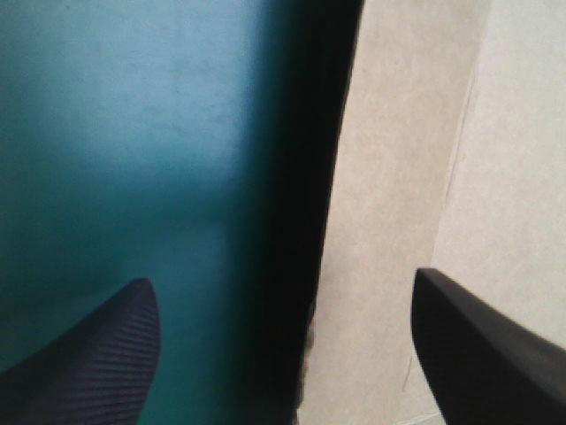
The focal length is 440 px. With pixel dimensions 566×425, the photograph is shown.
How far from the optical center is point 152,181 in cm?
14.8

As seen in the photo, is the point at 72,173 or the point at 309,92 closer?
the point at 72,173

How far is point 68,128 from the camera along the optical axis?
133mm

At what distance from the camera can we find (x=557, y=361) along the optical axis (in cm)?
7.3

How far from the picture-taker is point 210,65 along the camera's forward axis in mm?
147

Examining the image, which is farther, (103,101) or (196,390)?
(196,390)

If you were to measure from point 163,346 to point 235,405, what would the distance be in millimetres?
45

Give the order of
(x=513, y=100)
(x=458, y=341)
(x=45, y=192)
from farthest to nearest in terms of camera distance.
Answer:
1. (x=513, y=100)
2. (x=45, y=192)
3. (x=458, y=341)

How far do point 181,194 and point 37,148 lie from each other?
46mm

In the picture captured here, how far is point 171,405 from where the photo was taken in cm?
16.8

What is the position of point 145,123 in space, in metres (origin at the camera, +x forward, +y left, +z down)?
(0.141, 0.043, -0.022)

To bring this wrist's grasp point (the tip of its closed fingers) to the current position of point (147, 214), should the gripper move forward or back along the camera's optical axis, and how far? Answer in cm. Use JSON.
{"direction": "forward", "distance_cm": 2.9}

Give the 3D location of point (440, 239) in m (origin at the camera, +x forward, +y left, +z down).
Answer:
(0.221, -0.081, 0.025)

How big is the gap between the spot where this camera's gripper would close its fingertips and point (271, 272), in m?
0.056

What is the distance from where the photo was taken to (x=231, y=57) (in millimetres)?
151

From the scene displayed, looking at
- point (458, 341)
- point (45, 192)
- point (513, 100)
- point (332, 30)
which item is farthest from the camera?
point (513, 100)

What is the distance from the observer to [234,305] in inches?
6.76

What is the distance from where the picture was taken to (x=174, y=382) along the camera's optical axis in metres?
0.167

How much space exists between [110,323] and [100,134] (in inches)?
2.63

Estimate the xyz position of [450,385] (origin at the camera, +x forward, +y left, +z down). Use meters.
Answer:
(0.097, -0.038, 0.043)

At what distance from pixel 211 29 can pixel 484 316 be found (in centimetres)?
11.6

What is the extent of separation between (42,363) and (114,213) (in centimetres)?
7.2

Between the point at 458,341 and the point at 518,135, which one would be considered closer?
the point at 458,341

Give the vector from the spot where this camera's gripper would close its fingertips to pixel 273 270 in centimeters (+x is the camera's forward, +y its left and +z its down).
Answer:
(5.6, 0.4, 0.1)

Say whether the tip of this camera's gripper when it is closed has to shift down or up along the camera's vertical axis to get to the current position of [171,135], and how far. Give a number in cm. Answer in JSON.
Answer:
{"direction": "up", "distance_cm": 5.0}

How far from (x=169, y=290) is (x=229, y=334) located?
32mm

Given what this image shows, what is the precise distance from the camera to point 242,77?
0.509ft
